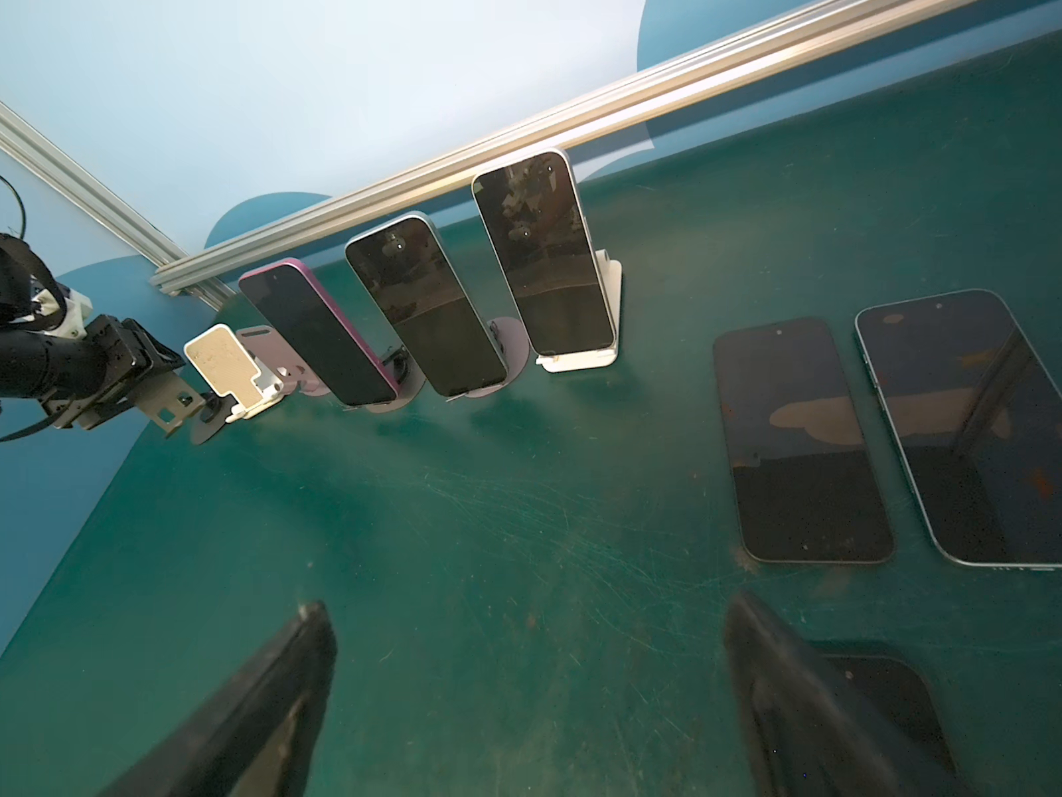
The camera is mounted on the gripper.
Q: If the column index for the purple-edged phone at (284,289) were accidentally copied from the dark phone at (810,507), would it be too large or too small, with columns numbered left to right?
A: Too large.
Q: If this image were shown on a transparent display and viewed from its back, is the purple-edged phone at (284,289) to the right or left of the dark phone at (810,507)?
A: Right.
